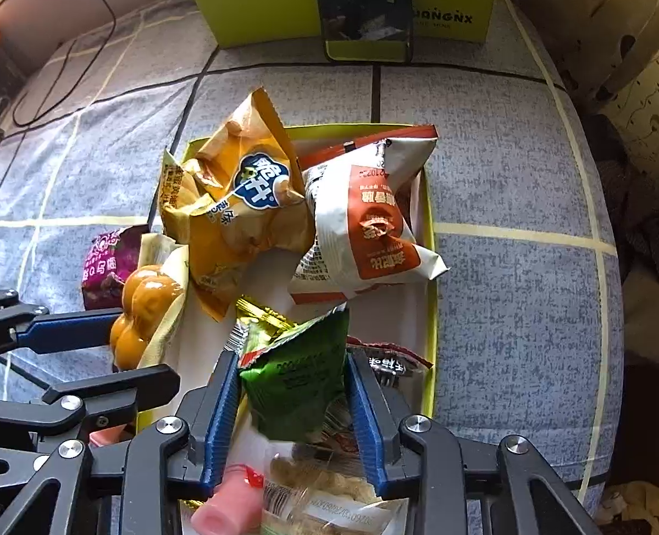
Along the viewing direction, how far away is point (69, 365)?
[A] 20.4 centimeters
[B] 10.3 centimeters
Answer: A
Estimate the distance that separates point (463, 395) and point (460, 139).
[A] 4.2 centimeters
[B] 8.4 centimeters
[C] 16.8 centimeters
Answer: C
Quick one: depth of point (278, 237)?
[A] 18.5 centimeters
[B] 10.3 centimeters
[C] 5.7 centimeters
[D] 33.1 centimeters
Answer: A
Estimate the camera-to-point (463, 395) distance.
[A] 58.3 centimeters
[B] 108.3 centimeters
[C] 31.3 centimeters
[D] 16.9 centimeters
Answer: D
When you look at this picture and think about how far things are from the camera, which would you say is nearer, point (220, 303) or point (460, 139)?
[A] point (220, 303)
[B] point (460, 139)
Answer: A
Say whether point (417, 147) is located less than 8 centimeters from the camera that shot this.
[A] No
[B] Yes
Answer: A
